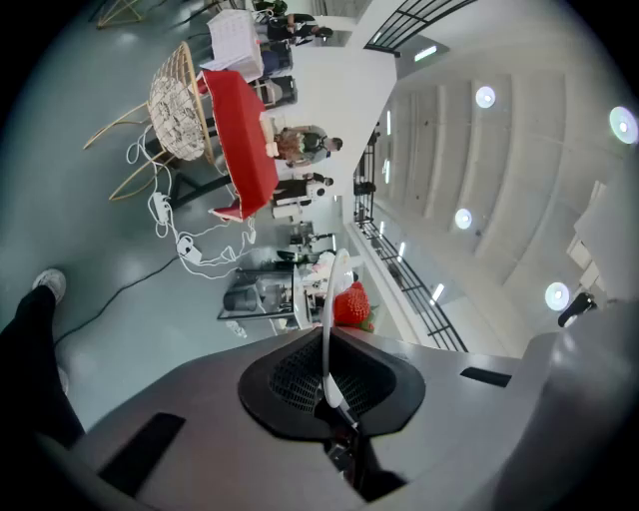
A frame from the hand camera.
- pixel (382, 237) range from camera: 567 centimetres
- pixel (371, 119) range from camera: 296 centimetres
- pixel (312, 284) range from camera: 231 centimetres
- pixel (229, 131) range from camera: 52 centimetres
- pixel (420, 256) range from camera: 452 centimetres
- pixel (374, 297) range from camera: 374 centimetres
